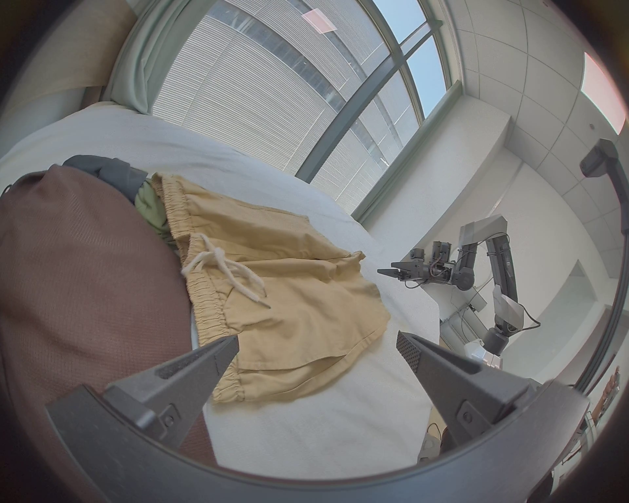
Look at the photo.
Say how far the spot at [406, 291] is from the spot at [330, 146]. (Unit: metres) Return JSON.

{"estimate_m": 1.315}

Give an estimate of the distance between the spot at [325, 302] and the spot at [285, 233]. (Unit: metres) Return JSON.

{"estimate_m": 0.133}

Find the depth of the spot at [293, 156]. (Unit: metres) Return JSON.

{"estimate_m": 1.378}

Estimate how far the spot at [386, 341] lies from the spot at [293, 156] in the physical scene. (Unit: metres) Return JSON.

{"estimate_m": 1.523}

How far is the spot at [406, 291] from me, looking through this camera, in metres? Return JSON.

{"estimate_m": 0.719}

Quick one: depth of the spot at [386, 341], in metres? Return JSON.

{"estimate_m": 0.328}

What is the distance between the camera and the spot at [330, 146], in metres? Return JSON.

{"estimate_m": 1.351}

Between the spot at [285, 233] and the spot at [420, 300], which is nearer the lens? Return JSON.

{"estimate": "spot at [285, 233]"}

